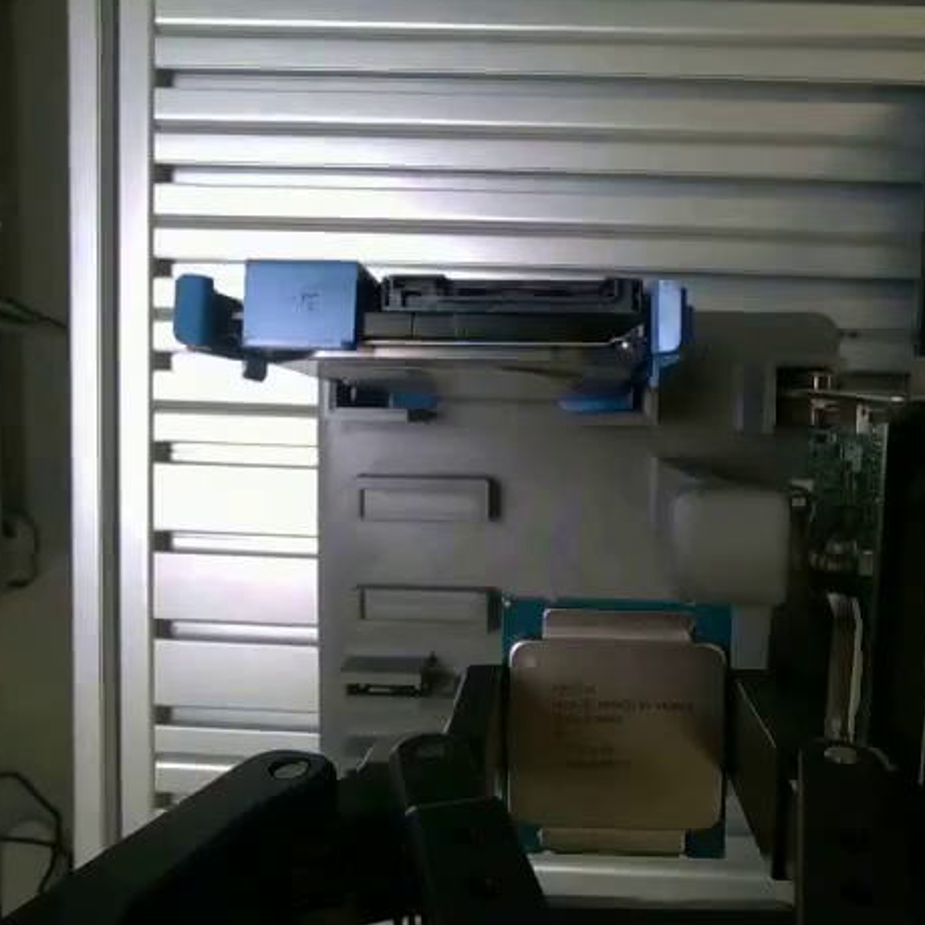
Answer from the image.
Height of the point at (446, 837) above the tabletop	10.4 inches
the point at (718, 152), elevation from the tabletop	0.0 inches
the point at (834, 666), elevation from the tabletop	3.2 inches
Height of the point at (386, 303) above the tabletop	6.1 inches
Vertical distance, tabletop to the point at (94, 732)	0.0 inches
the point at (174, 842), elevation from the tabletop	10.5 inches
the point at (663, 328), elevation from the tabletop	6.6 inches
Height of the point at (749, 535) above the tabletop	5.7 inches
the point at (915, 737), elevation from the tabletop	0.7 inches
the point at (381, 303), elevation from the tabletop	6.1 inches
